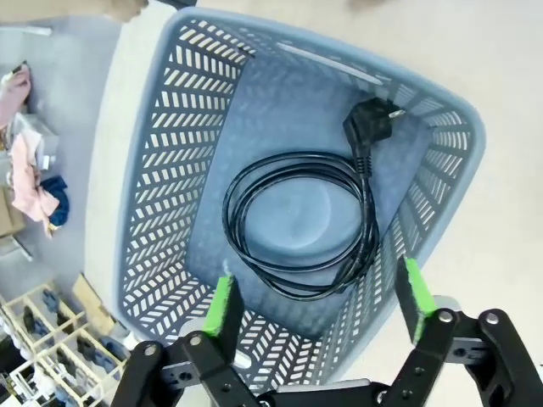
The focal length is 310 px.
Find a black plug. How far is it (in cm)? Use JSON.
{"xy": [368, 122], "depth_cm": 24.2}
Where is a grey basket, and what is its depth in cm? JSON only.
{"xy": [206, 51], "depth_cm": 23.4}
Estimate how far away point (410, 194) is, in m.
0.257
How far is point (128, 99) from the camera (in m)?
1.502
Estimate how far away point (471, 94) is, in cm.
23.2
